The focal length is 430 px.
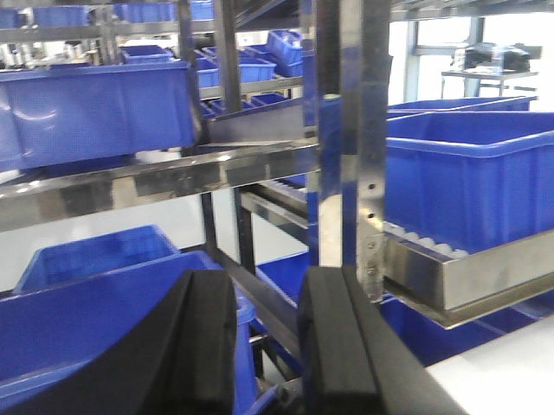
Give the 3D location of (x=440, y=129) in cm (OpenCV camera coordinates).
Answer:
(42.9, -14.9, 106.1)

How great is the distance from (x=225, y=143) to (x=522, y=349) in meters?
0.653

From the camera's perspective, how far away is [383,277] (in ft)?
2.301

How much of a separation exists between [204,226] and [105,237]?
0.274 meters

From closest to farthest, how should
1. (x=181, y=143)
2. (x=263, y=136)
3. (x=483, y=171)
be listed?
(x=483, y=171), (x=263, y=136), (x=181, y=143)

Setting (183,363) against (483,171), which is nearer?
(183,363)

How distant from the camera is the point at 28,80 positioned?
0.749 metres

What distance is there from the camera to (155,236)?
117.3 cm

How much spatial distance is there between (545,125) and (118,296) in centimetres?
89.5

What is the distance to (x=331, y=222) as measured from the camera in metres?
0.597

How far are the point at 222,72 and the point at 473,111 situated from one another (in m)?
0.582

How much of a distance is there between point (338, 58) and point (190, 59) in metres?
0.633

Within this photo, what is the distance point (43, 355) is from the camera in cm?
78.7

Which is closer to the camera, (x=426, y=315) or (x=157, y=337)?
(x=157, y=337)

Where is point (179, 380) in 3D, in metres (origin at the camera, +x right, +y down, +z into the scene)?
(-0.015, 0.034, 0.077)

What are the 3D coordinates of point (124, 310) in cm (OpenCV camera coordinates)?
(-27.5, 23.6, 83.7)

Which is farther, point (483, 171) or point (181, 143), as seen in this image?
point (181, 143)

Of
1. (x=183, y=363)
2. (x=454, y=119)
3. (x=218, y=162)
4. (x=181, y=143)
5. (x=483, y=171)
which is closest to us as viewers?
(x=183, y=363)

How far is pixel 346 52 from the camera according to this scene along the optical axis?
0.558 meters

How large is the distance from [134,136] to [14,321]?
394mm

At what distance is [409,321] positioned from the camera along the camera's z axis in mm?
1280

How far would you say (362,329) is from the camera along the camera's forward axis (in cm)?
9.1

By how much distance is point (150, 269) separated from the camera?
0.853 m
